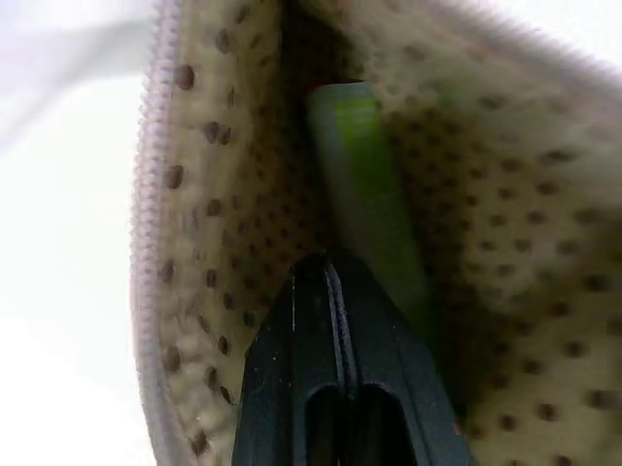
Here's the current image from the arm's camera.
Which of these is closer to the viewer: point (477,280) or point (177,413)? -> point (177,413)
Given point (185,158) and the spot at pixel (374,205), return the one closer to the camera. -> point (185,158)
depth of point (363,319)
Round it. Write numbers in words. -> seven centimetres
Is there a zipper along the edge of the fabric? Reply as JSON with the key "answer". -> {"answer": "yes"}
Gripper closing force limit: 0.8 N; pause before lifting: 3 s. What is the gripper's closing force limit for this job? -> The closing force limit is 0.8 N.
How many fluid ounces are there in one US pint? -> There are 16 US fluid ounces in one US pint.
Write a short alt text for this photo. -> A dark gripper reaches into an open, zippered beige pouch with dark spots, where a long green item lies.
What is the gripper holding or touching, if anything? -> The dark gripper is right by a long green object inside the spotted pouch, but it isn't clear whether it is touching it.
